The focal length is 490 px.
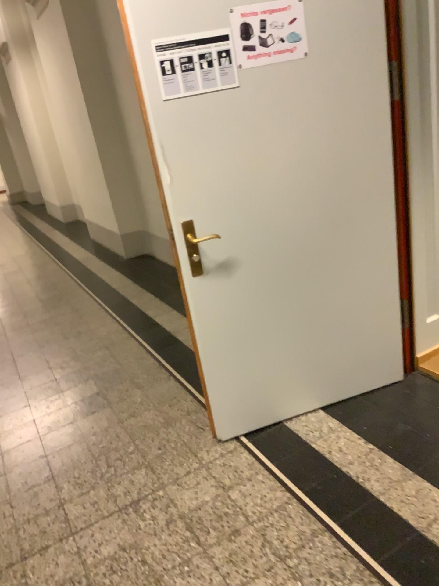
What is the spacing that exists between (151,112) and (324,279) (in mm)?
1049

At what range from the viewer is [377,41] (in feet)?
6.60

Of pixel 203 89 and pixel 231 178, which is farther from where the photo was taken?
pixel 231 178

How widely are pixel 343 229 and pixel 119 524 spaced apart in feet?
5.13

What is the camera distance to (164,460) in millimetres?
2285

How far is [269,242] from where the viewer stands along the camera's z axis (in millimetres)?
2109

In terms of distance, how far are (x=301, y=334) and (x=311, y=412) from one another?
42 cm

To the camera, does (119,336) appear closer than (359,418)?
No

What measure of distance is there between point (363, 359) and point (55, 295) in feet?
11.3

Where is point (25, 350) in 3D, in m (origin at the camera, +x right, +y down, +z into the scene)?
(-1.50, 0.49, 3.79)

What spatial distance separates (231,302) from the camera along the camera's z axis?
7.02ft

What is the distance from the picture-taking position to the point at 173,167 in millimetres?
1907

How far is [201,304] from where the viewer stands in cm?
210

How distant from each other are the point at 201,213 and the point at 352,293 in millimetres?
836

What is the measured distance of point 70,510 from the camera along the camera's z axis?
209 centimetres

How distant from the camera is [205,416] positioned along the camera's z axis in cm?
245

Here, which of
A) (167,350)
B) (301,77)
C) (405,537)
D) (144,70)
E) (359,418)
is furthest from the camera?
(167,350)

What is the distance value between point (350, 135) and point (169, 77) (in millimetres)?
797

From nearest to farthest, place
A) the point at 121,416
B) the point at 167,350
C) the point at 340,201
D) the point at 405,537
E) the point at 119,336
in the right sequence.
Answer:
the point at 405,537
the point at 340,201
the point at 121,416
the point at 167,350
the point at 119,336

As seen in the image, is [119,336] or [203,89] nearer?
[203,89]

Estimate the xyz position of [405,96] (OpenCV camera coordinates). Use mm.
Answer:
(836, -854, 2195)

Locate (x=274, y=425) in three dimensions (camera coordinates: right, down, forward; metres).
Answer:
(0.27, 0.67, 2.37)

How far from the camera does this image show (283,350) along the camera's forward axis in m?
2.29
